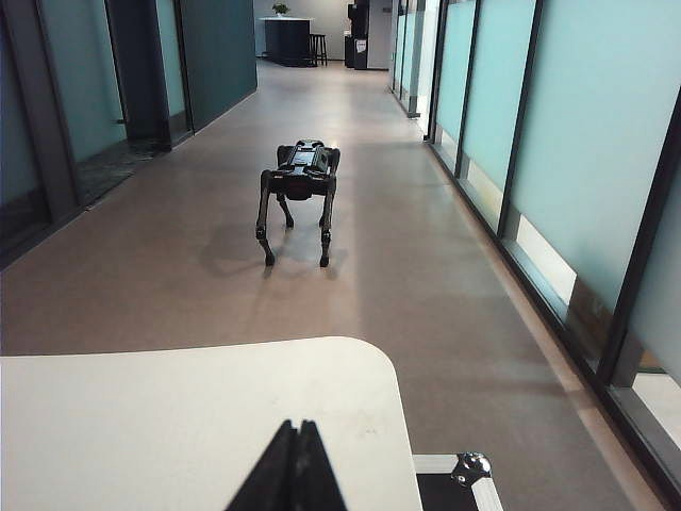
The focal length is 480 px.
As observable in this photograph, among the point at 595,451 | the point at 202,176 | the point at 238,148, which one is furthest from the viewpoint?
the point at 238,148

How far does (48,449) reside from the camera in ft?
1.033

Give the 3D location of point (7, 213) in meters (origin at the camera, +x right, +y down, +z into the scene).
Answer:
(-1.755, -0.210, 2.516)

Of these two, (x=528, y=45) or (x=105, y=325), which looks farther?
(x=528, y=45)

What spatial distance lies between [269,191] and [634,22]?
1520 millimetres

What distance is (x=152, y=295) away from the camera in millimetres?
2104

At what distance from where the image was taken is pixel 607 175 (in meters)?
1.610

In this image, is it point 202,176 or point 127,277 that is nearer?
point 127,277

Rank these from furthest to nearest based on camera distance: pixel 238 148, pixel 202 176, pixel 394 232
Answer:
pixel 238 148 → pixel 202 176 → pixel 394 232

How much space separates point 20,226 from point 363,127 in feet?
10.753

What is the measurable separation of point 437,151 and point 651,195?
9.595 feet

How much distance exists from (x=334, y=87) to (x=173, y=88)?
247.9cm

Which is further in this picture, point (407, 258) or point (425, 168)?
point (425, 168)

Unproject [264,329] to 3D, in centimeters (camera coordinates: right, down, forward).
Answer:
(-31.8, 29.2, 187.0)

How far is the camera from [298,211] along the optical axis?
119.70 inches

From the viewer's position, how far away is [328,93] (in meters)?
6.234

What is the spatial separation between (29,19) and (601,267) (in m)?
3.157

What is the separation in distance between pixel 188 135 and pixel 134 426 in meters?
4.931

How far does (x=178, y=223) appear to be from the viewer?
112.76 inches

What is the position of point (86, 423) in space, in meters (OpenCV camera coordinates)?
(-0.180, 0.117, 0.337)

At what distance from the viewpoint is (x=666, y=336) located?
1.305m

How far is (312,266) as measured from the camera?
236.2 centimetres

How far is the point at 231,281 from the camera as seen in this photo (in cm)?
221.7
